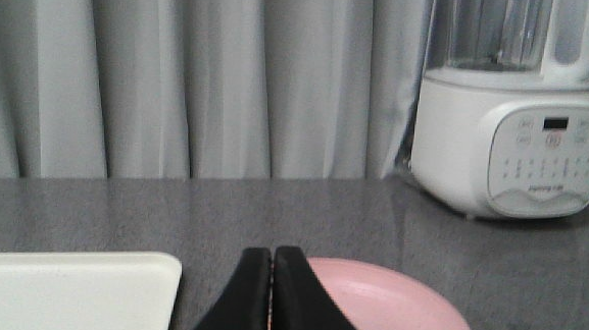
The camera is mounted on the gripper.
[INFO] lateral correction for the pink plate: right
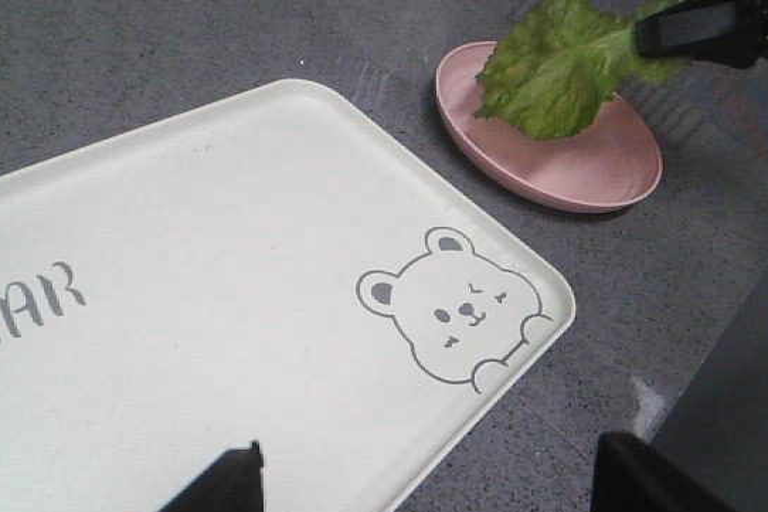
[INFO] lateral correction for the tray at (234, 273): left
